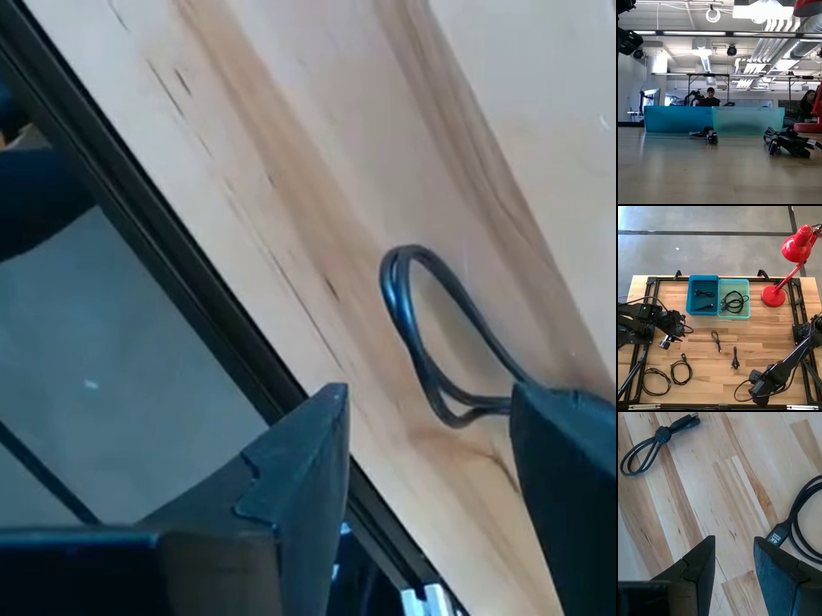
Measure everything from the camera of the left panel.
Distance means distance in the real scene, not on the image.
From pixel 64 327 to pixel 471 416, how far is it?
1398mm

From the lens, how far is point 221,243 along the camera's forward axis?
0.627ft

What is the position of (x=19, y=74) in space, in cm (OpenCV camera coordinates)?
(-8.7, -7.1, 18.1)

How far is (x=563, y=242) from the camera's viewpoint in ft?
0.497

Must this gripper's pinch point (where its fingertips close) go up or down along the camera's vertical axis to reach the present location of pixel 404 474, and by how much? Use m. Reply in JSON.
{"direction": "down", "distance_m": 0.048}

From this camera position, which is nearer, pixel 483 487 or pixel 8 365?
pixel 483 487

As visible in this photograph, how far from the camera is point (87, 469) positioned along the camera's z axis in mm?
1707

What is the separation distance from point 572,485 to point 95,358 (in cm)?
149.5

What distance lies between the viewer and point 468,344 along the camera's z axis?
17.9 centimetres

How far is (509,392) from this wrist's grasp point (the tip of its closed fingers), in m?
0.088

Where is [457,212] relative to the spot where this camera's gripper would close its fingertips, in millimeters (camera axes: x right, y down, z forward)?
(18, -46, 52)

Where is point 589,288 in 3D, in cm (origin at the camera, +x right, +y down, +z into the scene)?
(8.4, -0.6, 15.5)

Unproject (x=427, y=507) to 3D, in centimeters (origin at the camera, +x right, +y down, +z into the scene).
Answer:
(4.9, 8.1, 22.1)

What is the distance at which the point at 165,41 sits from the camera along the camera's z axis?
16.3 centimetres

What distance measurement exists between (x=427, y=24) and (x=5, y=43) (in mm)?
128

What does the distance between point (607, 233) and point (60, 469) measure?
1.855m

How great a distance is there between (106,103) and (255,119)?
1.91 inches

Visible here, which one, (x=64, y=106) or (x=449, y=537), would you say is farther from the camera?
(x=449, y=537)

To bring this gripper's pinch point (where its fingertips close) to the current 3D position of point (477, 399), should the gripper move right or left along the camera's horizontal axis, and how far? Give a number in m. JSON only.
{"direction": "right", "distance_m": 0.032}

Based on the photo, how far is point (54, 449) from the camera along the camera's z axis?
1.701m

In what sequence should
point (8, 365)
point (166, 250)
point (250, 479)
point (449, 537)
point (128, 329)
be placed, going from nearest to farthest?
point (250, 479) < point (166, 250) < point (449, 537) < point (128, 329) < point (8, 365)

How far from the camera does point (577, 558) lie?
73 millimetres

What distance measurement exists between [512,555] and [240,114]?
0.646 feet

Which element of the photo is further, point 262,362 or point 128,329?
point 128,329

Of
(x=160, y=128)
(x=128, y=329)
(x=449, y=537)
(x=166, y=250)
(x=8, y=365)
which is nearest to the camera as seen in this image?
(x=160, y=128)

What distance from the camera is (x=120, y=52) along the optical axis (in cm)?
16.9

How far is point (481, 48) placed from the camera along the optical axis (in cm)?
13.6
